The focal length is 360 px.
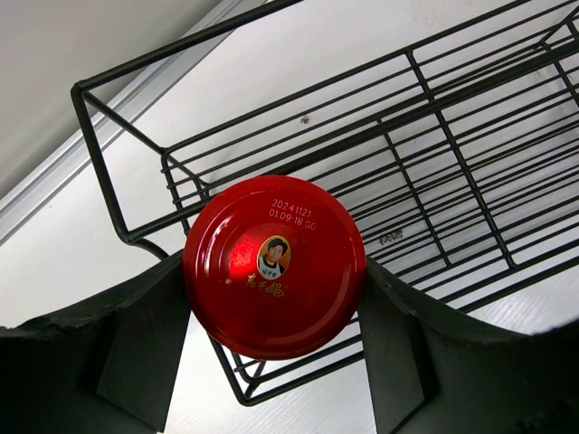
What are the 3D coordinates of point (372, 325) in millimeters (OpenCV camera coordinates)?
(26, 34, 113)

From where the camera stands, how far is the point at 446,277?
0.392m

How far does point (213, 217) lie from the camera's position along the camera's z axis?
0.125 metres

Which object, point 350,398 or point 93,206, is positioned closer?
point 350,398

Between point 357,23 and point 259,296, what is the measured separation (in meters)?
0.415

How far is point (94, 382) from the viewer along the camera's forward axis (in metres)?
0.069

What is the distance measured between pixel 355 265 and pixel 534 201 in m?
0.372

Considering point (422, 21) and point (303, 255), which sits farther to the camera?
point (422, 21)

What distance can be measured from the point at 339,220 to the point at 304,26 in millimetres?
385

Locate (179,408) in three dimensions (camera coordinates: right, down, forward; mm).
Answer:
(-122, 208, 389)

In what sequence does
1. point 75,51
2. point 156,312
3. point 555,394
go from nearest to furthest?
point 555,394 → point 156,312 → point 75,51

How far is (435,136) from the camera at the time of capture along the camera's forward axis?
1.342 feet

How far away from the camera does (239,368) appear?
251 millimetres

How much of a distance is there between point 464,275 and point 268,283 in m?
0.337

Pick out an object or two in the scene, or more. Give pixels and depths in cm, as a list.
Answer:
- red-lidded jar (274, 267): 12.5 cm

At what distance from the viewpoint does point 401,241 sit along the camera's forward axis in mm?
398

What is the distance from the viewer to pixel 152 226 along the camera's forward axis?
0.161 m

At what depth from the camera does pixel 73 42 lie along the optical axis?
0.341 m
